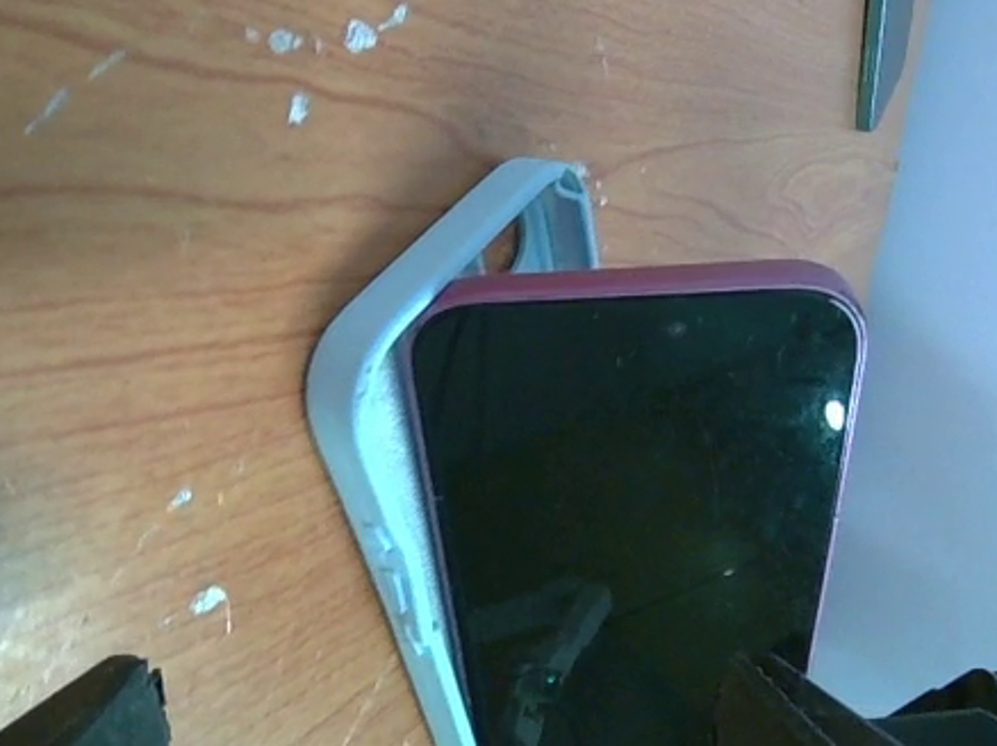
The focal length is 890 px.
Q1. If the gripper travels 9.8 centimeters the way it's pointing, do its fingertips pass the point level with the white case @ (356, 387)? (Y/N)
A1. Y

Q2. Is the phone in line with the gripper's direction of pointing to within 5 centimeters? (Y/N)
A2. Y

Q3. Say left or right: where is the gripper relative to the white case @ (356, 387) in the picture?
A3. right

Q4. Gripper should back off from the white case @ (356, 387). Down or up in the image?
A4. down

